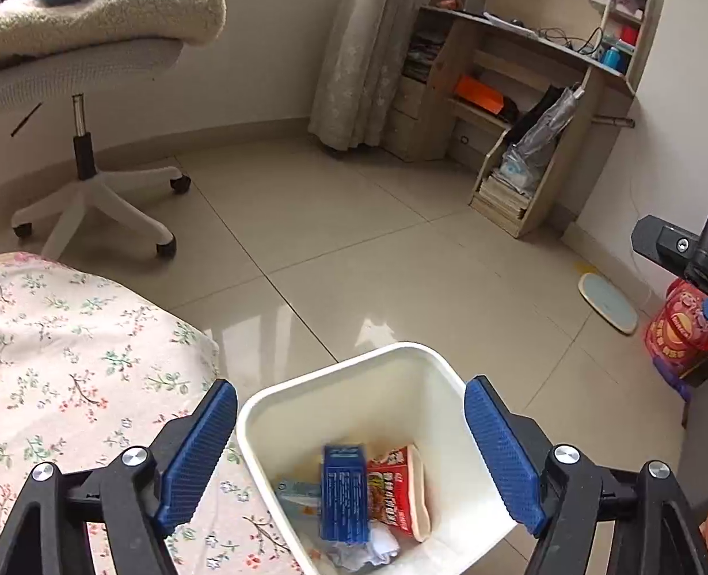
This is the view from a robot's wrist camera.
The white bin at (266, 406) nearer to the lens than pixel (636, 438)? yep
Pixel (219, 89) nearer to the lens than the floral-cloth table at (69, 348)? nope
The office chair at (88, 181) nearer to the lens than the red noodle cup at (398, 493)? nope
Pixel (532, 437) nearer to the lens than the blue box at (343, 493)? yep
